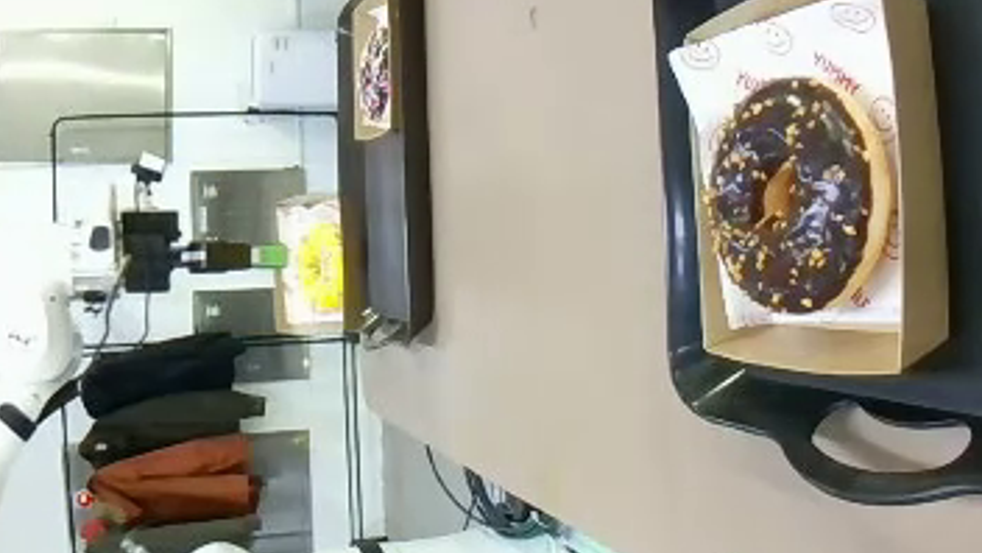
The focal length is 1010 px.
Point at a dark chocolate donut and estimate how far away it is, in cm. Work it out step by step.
Location: (796, 255)
Endpoints: (792, 79), (792, 311)
Size in the image = 311 − 79 = 232 px
Physical size ≈ 9.1 cm
Distance from the camera = focal length × physical size / size in the image = 1010 × 9.1 / 232 = 39.6 cm
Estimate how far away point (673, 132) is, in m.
0.478
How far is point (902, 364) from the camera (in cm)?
32.7
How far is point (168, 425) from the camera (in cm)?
408.2
